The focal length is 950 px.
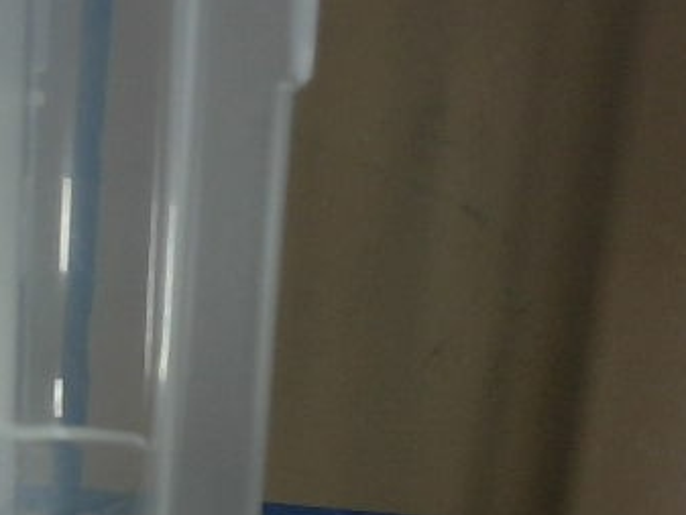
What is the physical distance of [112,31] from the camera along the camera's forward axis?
0.297m

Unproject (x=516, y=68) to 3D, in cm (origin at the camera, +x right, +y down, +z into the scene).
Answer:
(5.5, -6.1, 31.7)

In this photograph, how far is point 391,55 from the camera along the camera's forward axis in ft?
1.022

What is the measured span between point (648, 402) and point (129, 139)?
0.200 meters

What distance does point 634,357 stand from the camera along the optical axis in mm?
340

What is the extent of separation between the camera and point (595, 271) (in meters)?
0.333

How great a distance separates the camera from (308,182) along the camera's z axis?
1.036ft

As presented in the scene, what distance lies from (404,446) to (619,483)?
7.8 cm

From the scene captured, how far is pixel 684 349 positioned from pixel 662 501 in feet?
0.185

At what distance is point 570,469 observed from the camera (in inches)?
13.57

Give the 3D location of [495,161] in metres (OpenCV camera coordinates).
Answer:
(0.050, -0.031, 0.322)

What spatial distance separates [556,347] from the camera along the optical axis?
33.6 centimetres

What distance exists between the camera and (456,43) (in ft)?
1.028

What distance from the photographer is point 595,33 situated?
12.52 inches

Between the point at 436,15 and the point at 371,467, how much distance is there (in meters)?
0.155

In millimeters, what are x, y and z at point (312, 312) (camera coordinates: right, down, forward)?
(-10, 19, 324)

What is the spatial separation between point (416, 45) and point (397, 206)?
52mm

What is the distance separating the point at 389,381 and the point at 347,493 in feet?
0.144
